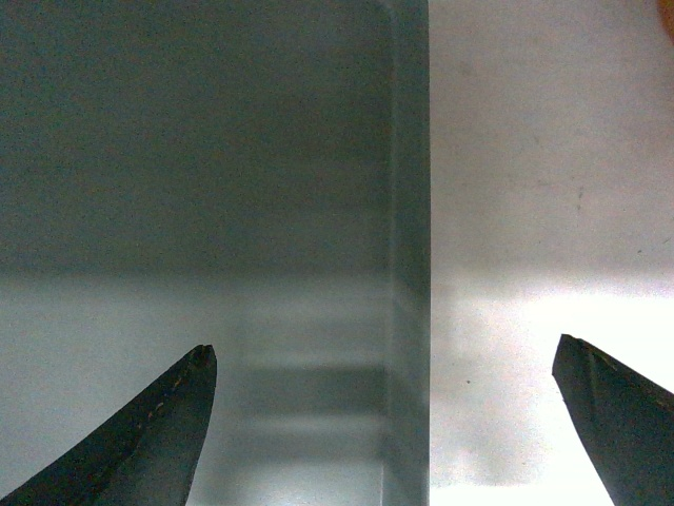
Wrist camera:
Question: The shelf board at (548, 211) — how much sideways and how much up or down to line up, in m?
Answer: right: 0.053 m, up: 0.019 m

Question: State whether the tray at (211, 159) appears left or right of the gripper.
Answer: left

Question: By how much should the gripper move forward to bring its tips level with the shelf board at (548, 211), in m?
Answer: 0.044 m

Question: Determine the axial distance between the fingertips and the tray at (211, 159). Measure in m.
Answer: 0.052 m

